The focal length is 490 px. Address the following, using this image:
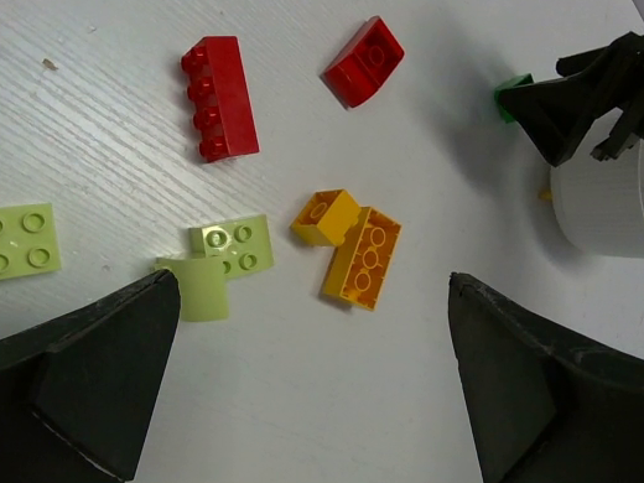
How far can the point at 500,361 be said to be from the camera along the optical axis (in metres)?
0.102

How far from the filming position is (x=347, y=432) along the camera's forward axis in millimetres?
345

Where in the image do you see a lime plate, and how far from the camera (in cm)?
(16, 240), 21.5 cm

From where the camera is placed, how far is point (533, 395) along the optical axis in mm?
87

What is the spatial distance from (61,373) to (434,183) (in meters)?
0.338

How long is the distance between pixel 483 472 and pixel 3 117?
9.73 inches

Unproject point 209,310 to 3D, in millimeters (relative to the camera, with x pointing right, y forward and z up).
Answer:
(-55, 240, -34)

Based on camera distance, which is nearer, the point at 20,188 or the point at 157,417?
the point at 20,188

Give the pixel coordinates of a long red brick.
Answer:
(222,97)

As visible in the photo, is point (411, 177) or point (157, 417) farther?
point (411, 177)

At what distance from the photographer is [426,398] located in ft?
1.277

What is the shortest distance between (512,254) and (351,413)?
0.216 meters

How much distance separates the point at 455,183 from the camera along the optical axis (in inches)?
15.87

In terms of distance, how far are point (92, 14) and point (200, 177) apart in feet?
0.327

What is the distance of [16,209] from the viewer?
214 mm

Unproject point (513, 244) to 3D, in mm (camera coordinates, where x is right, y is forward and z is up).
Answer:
(178, 449, -3)

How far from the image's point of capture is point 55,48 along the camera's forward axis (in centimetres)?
23.8

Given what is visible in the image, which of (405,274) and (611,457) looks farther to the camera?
(405,274)

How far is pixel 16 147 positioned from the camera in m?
0.231

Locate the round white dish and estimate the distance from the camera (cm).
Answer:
(604, 218), 41.9 cm
